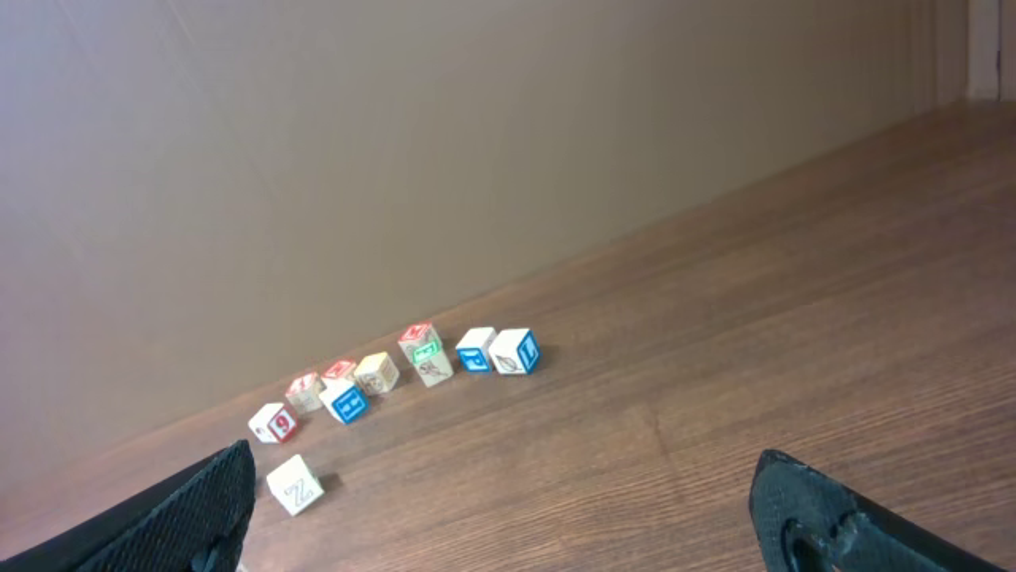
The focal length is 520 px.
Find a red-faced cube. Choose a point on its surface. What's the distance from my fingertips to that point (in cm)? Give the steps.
Where the fingertips would meet: at (502, 473), depth ≈ 9.5 cm
Red-faced cube: at (273, 423), depth ≈ 52.3 cm
Ahead = object depth - fingertip depth = 52.3 - 9.5 = 42.8 cm
Right of the fingertips ≈ -23.4 cm
Down from the fingertips ≈ 10.7 cm
Straight-line distance = sqrt(ahead^2 + right^2 + down^2) = sqrt(42.8^2 + (-23.4)^2 + 10.7^2) = 49.9 cm
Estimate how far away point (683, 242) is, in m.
0.55
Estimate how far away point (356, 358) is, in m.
0.64
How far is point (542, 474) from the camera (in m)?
0.35
